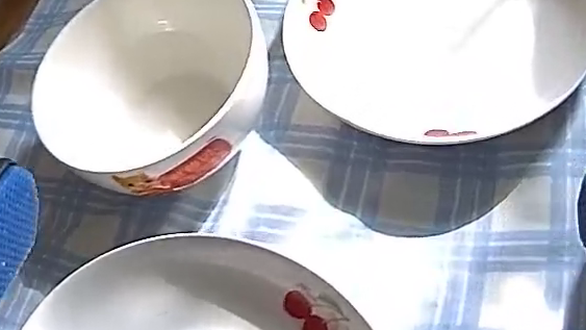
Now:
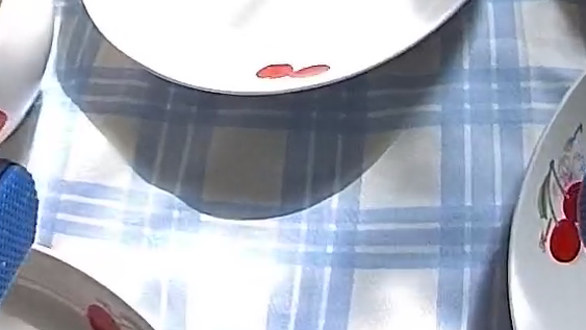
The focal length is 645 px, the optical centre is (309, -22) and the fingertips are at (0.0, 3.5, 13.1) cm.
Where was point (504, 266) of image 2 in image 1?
out of view
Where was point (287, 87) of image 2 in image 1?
[442, 142]
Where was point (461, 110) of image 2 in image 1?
[565, 167]
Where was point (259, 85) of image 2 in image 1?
[425, 140]
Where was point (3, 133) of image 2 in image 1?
[224, 162]
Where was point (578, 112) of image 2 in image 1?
out of view
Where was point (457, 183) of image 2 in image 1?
[560, 215]
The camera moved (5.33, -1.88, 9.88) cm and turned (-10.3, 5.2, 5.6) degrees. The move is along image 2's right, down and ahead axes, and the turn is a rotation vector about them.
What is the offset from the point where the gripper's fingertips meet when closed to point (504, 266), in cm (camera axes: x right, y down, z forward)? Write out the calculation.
In image 1: out of view, so can't triangulate
Depth by eye ≈ 19.0 cm
Right of the camera ≈ 6.4 cm
Down from the camera ≈ 9.5 cm
From the fingertips = (right, down, depth) - fingertips = (6.4, 9.5, 19.0) - (0.0, 3.5, 13.1) = (6.4, 6.0, 5.9) cm
Between the fingers? no
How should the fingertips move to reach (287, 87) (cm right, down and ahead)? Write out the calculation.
In image 1: (442, 142)
Lens distortion: too large to triangulate
Depth by eye ≈ 20.8 cm
Right of the camera = (x - centre x) * depth / focal length = (287 - 309) * 20.8 / 645 = -0.7 cm
Down from the camera = (y - centre y) * depth / focal length = (87 - (-22)) * 20.8 / 645 = 3.5 cm
From the fingertips = (right, down, depth) - fingertips = (-0.7, 3.5, 20.8) - (0.0, 3.5, 13.1) = (-0.7, 0.0, 7.7) cm
Between the fingers? no
